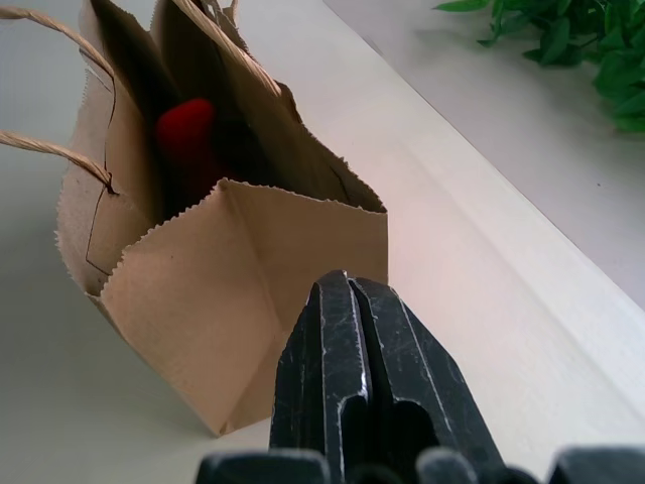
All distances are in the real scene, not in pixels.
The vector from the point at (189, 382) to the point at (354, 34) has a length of 38.7cm.
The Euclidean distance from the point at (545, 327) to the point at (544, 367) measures 2.5cm.
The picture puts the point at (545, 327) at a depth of 23.0cm.
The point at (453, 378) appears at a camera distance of 6.2cm.
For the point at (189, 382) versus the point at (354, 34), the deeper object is the point at (354, 34).
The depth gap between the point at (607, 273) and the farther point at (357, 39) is 14.9cm.
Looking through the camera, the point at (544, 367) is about 21.6cm away.
